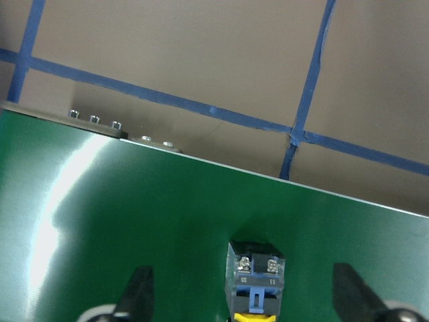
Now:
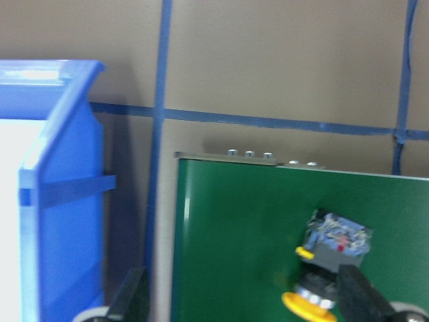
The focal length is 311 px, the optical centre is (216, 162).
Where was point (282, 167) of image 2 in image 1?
[126, 141]
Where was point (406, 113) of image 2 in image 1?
[307, 113]
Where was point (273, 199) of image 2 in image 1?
[108, 177]
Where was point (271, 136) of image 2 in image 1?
[152, 111]
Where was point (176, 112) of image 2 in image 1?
[45, 63]
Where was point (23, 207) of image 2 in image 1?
out of view
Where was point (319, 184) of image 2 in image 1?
[166, 168]
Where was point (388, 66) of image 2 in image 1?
[296, 57]
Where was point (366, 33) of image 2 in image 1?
[279, 16]
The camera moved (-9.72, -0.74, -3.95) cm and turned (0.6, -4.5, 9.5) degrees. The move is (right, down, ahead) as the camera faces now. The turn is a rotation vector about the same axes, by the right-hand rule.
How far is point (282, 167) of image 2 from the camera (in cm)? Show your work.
In image 1: (126, 141)
Lens distortion: small
Corrected for the turn = (126, 141) rotated by (-0.6, 4.5, -9.5) degrees = (150, 157)
Disparity in x = 150 - 282 = -132 px
Pixels from centre = 150 - 216 = -66 px
Depth = (focal length × move right - pixels from centre × move ahead) / disparity = (311 × (-9.72) - (-66) × (-3.95)) / (-132) = (-3022.92 - 260.7) / (-132) = -3283.62 / (-132) = 24.9 cm
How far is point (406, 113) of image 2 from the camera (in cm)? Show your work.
In image 1: (307, 113)
Lens distortion: small
Corrected for the turn = (307, 113) rotated by (-0.6, 4.5, -9.5) degrees = (324, 98)
Disparity in x = 324 - 406 = -82 px
Pixels from centre = 324 - 216 = 108 px
Depth = (focal length × move right - pixels from centre × move ahead) / disparity = (311 × (-9.72) - 108 × (-3.95)) / (-82) = (-3022.92 - (-426.6)) / (-82) = -2596.32 / (-82) = 31.7 cm
